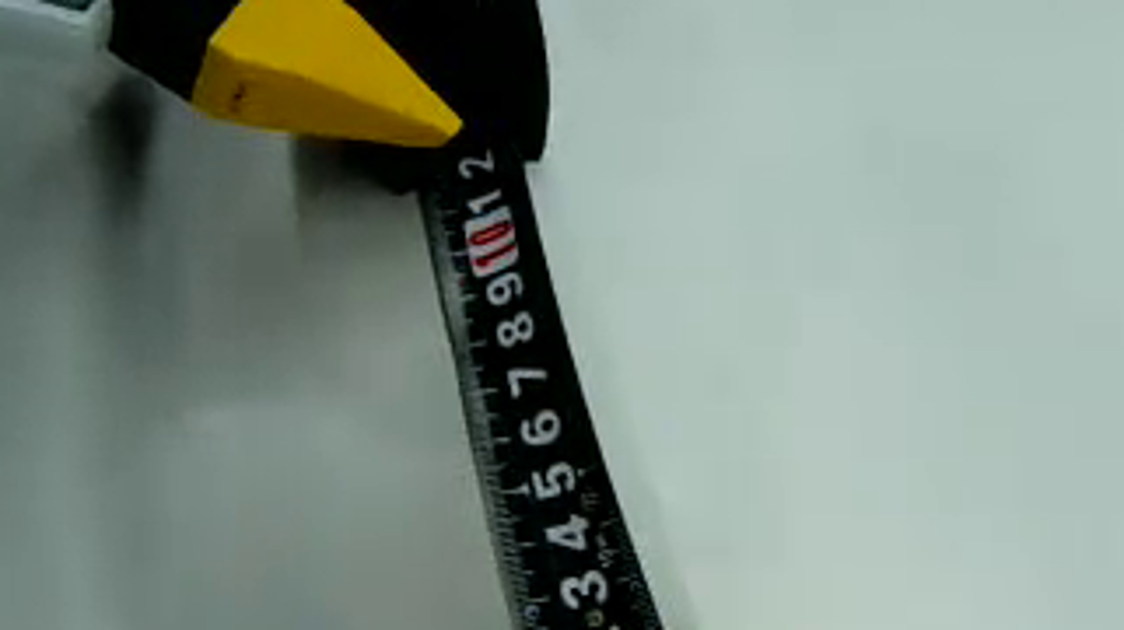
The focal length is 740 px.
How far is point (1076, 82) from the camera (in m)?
0.171
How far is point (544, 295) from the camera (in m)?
0.127
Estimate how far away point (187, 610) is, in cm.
12.4
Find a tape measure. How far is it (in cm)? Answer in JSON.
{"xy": [583, 610], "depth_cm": 11.0}
